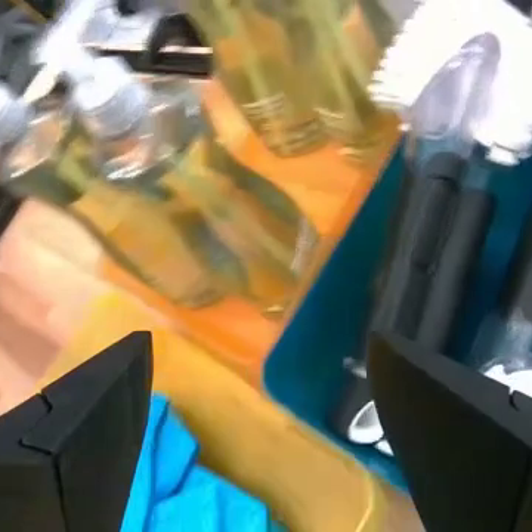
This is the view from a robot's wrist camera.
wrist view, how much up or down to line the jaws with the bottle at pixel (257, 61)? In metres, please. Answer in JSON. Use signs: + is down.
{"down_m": -0.073}
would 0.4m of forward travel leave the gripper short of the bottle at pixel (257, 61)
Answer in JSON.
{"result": false}
